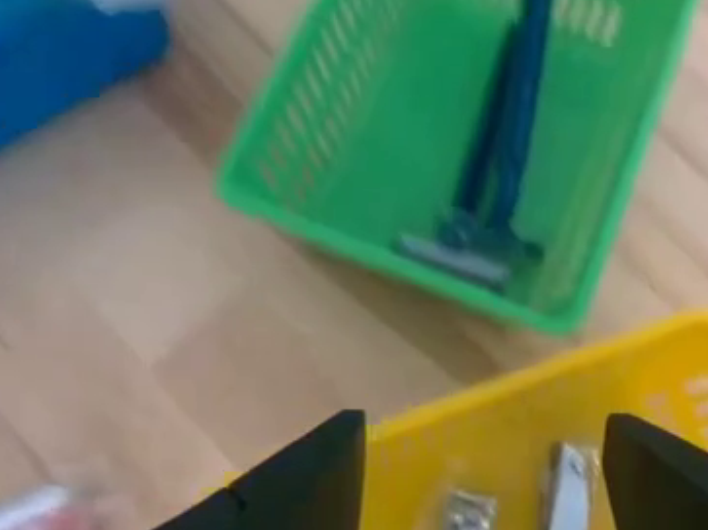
**Tell me whether the dark razor at pixel (x=502, y=110) is left or right of the end effector.**
right

**What is the up/down distance the TCP must travel in the tool frame to align with the dark razor at pixel (x=502, y=110), in millimetres? Digits only. Positive means up.**
48

**Where is the yellow basket at pixel (x=677, y=390) left-right relative to the gripper fingers, and how far, in millimetres? Digits only. Count left as positive.**
-64

